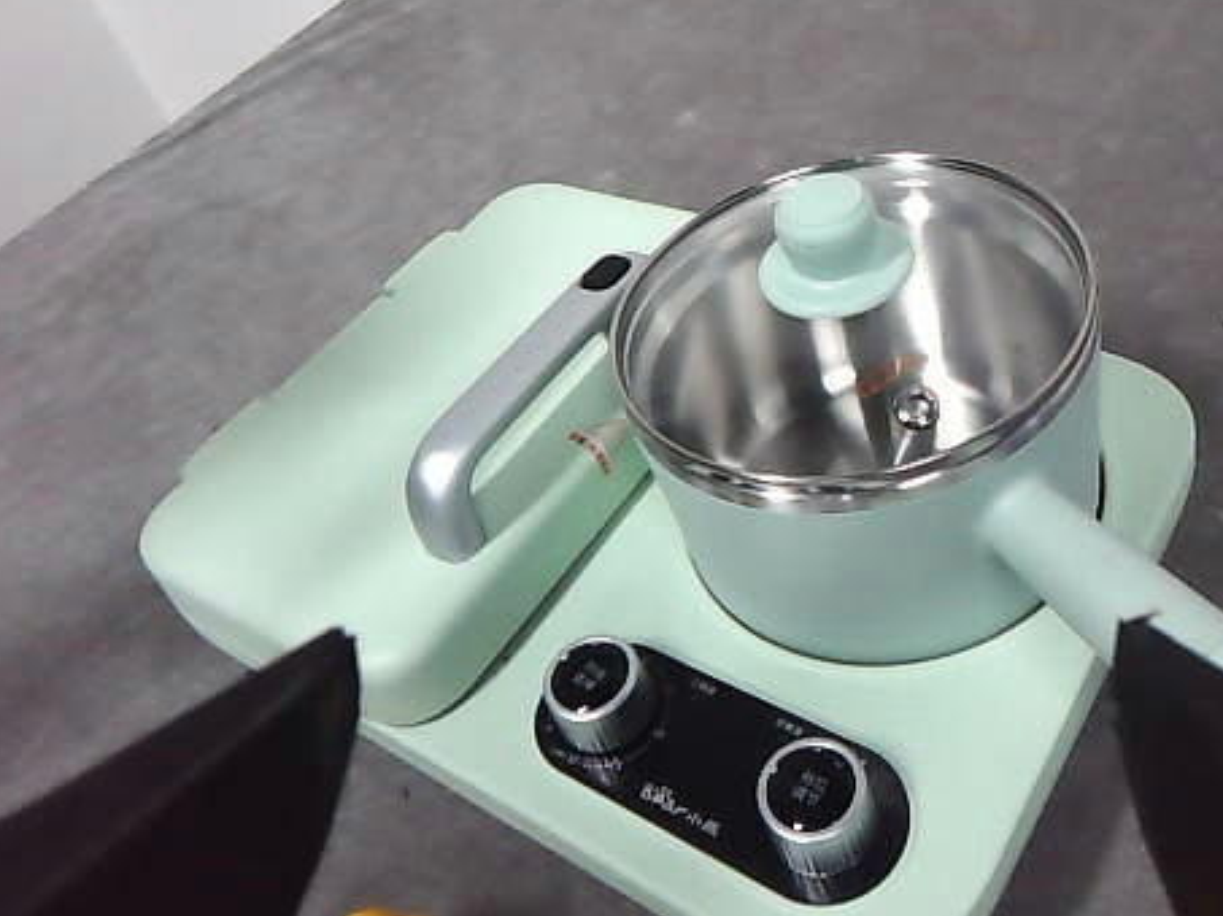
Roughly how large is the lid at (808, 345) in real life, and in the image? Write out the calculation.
Actual size ≈ 15.1 cm
Opposite edges: (630, 407), (1087, 249)
Apparent size = √((1087 − 630)² + (407 − 249)²) = 484 px
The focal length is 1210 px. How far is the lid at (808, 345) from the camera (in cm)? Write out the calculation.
Distance from the camera = focal length × actual size / apparent size = 1210 × 15.1 / 484 = 37.8 cm
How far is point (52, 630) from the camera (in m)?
0.576
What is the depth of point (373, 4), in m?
1.018
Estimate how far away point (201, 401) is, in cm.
67.6
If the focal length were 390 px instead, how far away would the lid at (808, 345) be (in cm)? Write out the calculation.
Distance from the camera = focal length × actual size / apparent size = 390 × 15.1 / 484 = 12.2 cm
